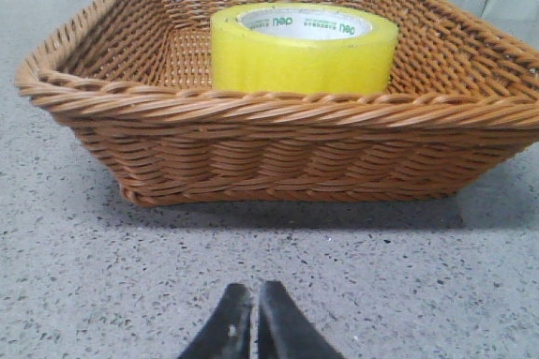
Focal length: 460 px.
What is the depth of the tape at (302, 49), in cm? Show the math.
True size ≈ 10.3 cm
Edge pixels: (210, 47), (393, 49)
Size in the image = √((393 − 210)² + (49 − 47)²) = 183 px
Depth = focal length × true size / size in the image = 460 × 10.3 / 183 = 25.9 cm
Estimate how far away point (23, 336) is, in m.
0.164
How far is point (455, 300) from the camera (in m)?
0.186
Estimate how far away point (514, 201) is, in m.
0.246
